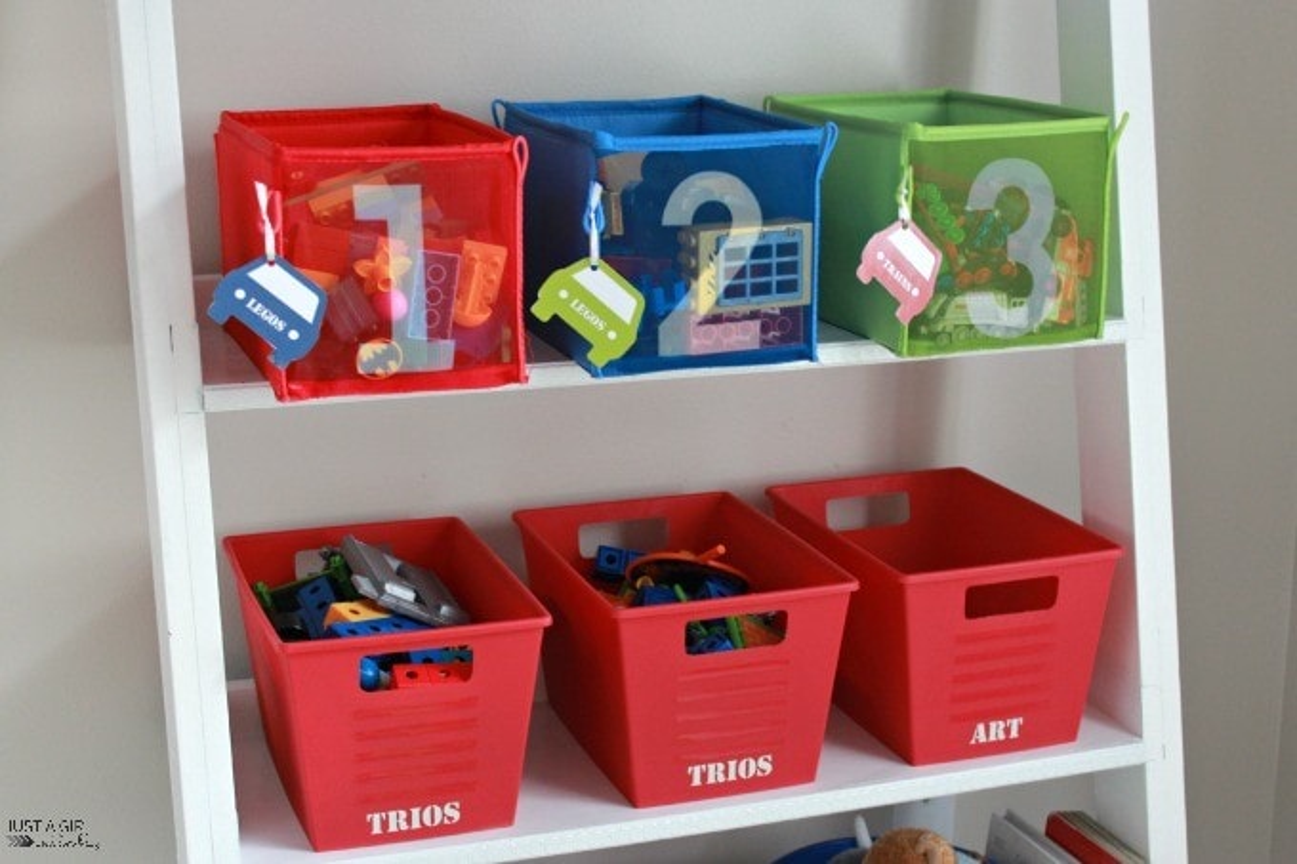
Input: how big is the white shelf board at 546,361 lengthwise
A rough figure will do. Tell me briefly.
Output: 0.6 m, roughly.
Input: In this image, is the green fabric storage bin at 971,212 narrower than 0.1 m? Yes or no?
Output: no
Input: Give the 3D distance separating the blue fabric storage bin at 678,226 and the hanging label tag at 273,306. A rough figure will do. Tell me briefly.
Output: I'd say 0.3 m.
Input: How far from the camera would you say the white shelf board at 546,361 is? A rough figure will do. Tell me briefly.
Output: Looks like 1.7 m.
